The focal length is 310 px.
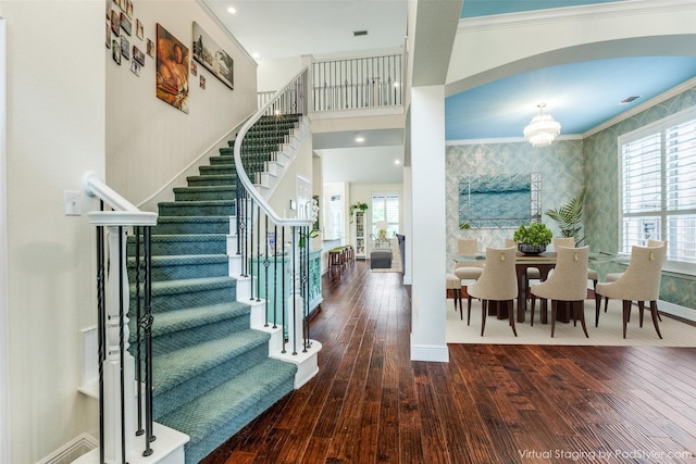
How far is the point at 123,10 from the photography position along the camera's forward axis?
3.04 m

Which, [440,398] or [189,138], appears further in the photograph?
[189,138]

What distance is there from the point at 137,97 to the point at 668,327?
6389 mm

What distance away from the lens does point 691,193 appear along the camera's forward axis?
385 cm

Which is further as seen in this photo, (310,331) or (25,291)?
(310,331)

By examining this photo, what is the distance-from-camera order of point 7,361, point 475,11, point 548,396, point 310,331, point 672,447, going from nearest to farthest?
1. point 7,361
2. point 672,447
3. point 548,396
4. point 475,11
5. point 310,331

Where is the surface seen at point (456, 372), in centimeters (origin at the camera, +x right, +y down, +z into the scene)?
(88, 114, 255)

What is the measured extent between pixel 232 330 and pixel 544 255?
3.63 m

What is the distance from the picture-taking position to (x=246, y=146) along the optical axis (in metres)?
3.92

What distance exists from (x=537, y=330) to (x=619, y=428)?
1.80 m

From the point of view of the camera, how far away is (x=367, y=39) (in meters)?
6.96

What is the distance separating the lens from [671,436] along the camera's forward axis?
69.0 inches

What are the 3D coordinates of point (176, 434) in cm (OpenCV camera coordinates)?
(-81, 96, 148)

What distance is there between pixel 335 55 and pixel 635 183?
708cm

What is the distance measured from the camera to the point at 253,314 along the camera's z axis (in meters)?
2.49

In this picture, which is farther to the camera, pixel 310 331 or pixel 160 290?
pixel 310 331

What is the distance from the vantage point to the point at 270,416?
1.95 meters

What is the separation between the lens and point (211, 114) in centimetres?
456

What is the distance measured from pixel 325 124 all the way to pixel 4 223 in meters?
4.90

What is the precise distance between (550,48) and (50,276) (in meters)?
3.76

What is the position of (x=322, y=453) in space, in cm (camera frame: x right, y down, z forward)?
(-13, 115, 163)

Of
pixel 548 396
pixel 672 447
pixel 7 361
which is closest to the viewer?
pixel 7 361

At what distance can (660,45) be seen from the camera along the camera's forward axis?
8.79 feet
